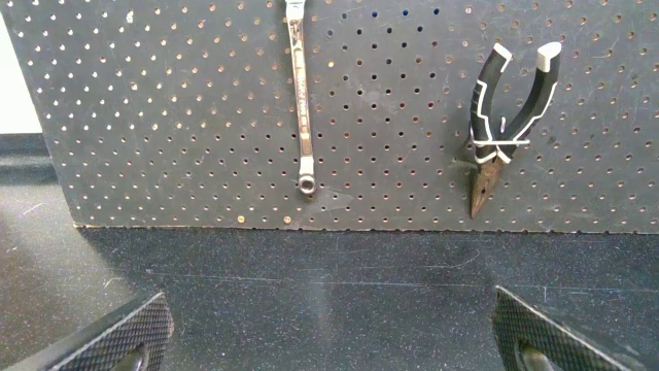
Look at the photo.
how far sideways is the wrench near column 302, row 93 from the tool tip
Probably 3.4 centimeters left.
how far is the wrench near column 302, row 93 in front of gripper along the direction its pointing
Roughly 24.2 centimeters ahead of the tips.
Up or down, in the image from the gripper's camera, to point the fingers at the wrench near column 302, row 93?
Nudge it up.
